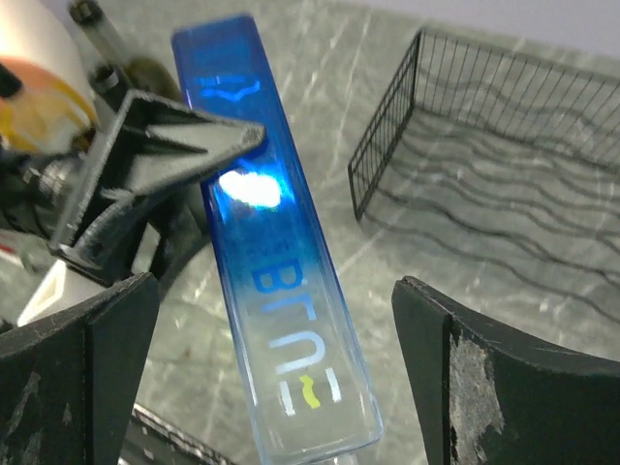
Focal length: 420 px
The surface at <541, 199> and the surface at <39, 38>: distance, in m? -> 0.680
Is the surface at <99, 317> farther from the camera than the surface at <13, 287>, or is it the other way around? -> surface at <13, 287>
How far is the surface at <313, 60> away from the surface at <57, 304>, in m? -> 0.578
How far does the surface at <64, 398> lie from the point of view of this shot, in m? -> 0.087
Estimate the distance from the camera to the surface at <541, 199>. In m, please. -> 0.555
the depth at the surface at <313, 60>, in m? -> 0.683
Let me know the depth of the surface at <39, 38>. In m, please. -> 0.519
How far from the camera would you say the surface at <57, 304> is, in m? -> 0.225
